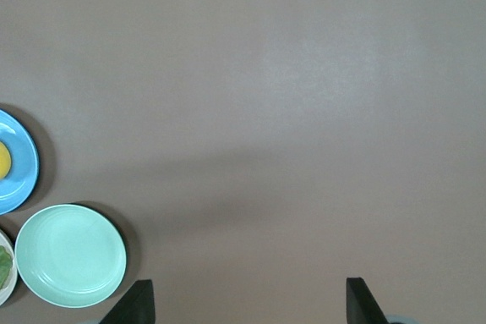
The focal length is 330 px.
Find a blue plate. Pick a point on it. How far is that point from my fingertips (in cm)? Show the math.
Where the fingertips would meet: at (251, 282), depth: about 16.4 cm
Blue plate: at (19, 181), depth: about 57.2 cm
Ahead = object depth - fingertip depth = 57.2 - 16.4 = 40.8 cm
Right of the fingertips: about -43.7 cm
Down from the fingertips: about -2.8 cm
Straight-line distance = sqrt(ahead^2 + right^2 + down^2) = sqrt(40.8^2 + (-43.7)^2 + (-2.8)^2) = 59.9 cm
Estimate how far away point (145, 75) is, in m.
0.561
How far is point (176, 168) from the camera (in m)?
0.587
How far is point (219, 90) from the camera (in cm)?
56.6
